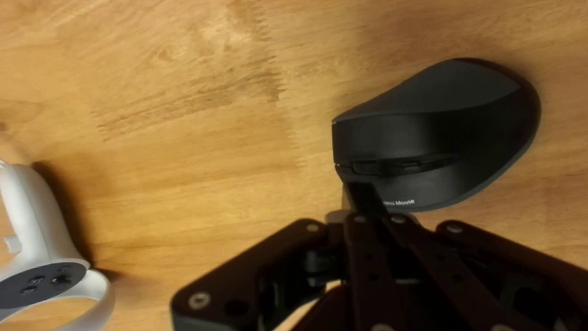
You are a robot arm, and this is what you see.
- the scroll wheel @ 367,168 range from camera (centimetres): 17.8
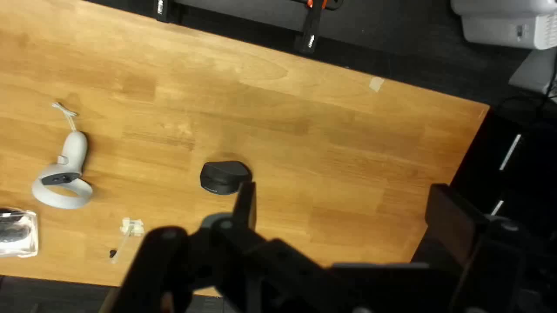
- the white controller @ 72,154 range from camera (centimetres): 58.5
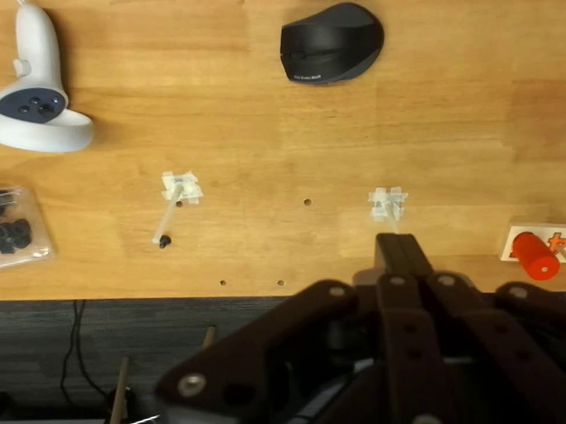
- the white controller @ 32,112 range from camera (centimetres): 47.4
